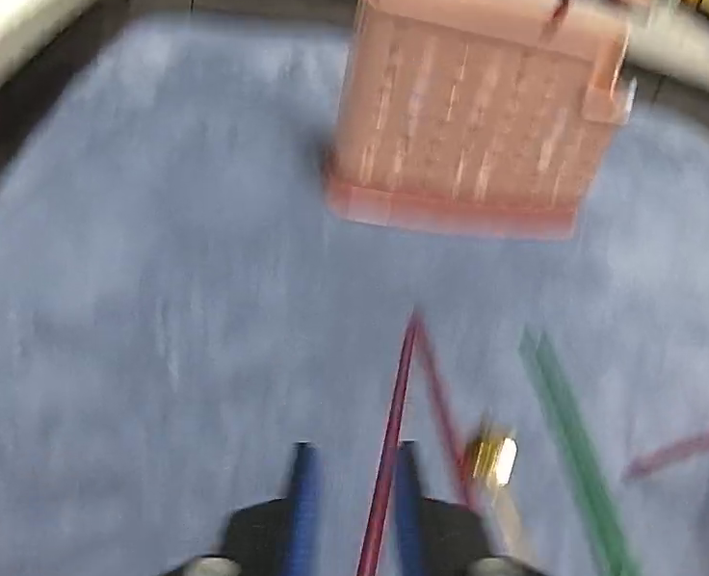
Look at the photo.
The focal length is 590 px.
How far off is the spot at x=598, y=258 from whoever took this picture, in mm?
402 mm
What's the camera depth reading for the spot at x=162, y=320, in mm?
297 mm
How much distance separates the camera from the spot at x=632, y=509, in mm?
264 mm
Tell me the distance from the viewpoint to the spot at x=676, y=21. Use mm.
922 mm
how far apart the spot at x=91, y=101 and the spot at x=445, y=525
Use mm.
450 mm
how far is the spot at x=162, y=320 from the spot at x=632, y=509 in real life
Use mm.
262 mm
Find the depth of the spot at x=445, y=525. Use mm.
91 mm
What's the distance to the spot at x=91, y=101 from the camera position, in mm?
430 mm
